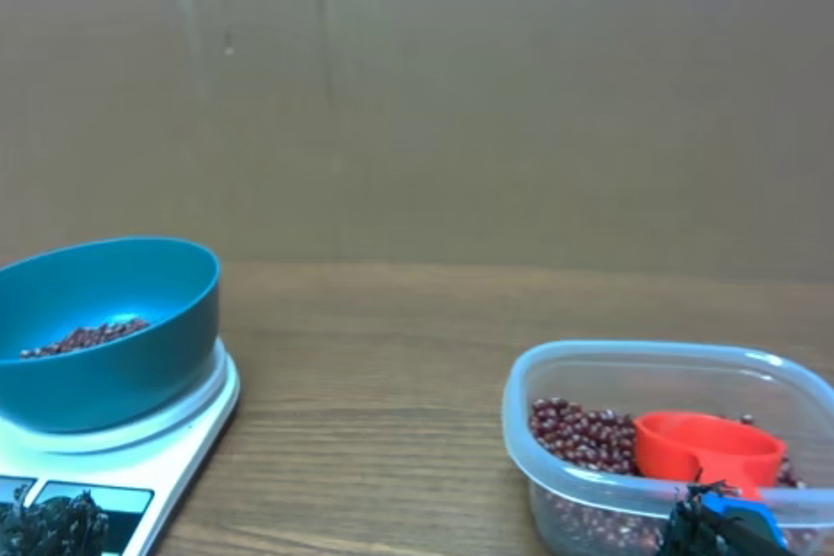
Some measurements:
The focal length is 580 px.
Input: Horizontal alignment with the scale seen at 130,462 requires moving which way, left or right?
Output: Left, that's it.
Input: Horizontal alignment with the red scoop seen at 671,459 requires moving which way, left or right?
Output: Right, that's it.
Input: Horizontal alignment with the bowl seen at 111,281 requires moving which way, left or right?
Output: Left, that's it.
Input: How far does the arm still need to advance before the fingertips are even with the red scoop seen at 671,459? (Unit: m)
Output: Roughly 0.142 m ahead of the tips.
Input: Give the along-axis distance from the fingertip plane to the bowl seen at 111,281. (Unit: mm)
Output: 329 mm more.
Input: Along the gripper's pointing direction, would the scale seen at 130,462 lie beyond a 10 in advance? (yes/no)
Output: No
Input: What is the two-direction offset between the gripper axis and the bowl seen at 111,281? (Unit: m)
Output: To line the gripper up with the bowl seen at 111,281 in its own frame, it should move 0.207 m left and 0.083 m down.
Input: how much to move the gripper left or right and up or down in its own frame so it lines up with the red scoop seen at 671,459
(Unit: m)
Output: Move the gripper 0.131 m right and 0.098 m down.
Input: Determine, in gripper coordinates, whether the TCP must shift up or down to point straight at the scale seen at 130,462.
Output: In the gripper frame, the vertical direction toward the scale seen at 130,462 is down.
